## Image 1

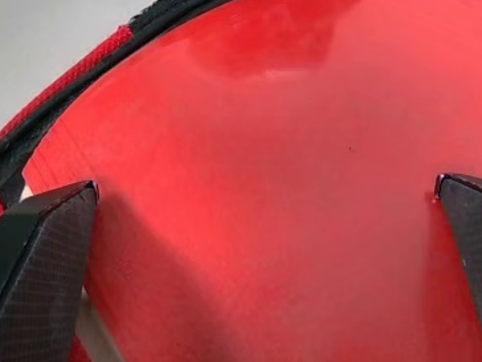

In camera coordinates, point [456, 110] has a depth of eleven centimetres.
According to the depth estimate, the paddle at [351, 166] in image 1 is eleven centimetres from the camera.
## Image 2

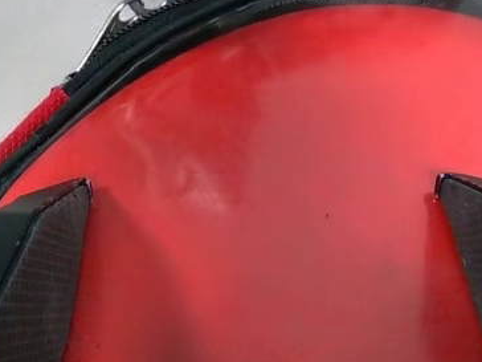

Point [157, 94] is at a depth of eleven centimetres.
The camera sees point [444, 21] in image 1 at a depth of twelve centimetres.
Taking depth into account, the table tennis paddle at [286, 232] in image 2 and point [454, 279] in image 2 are three centimetres apart.
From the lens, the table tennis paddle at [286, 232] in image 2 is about ten centimetres away.
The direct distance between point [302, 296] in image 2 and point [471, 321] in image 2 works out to three centimetres.
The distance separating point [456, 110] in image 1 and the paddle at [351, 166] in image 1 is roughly three centimetres.
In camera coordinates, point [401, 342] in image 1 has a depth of nine centimetres.
